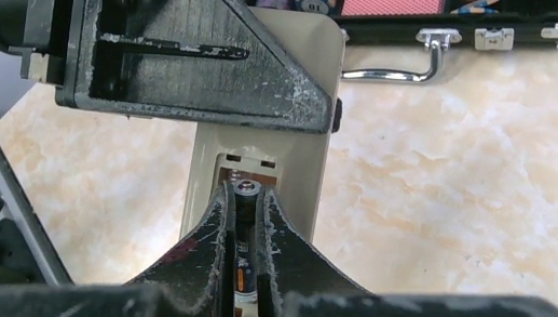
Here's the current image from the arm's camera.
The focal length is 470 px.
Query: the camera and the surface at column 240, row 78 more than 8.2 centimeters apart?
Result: Yes
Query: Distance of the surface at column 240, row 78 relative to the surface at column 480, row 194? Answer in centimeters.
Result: 26.7
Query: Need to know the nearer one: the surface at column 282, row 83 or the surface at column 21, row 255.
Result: surface at column 282, row 83
